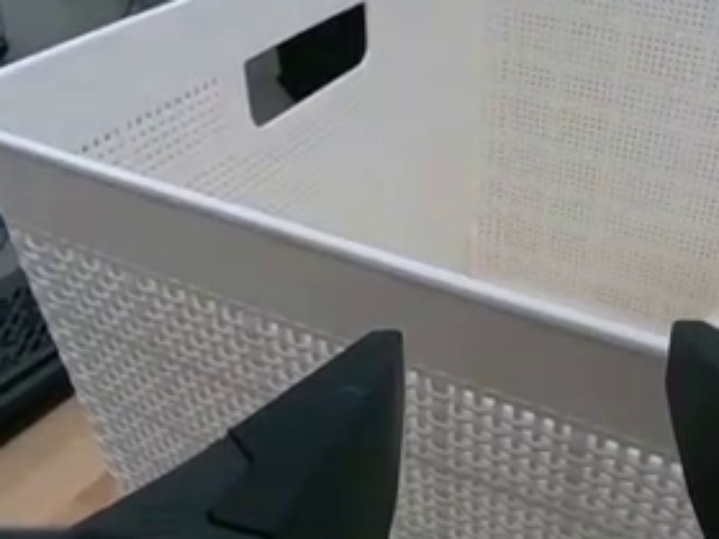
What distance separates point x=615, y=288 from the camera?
0.453m
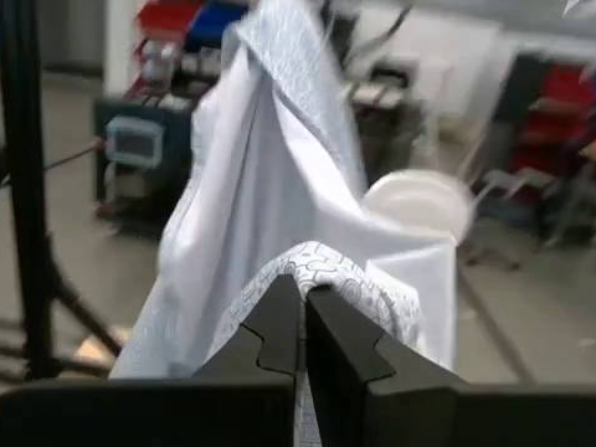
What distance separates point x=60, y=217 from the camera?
2.607m
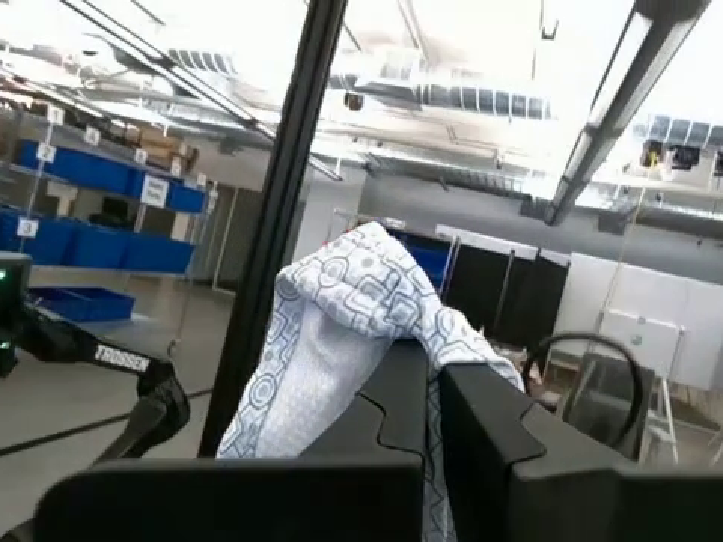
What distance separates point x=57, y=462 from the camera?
2.487m
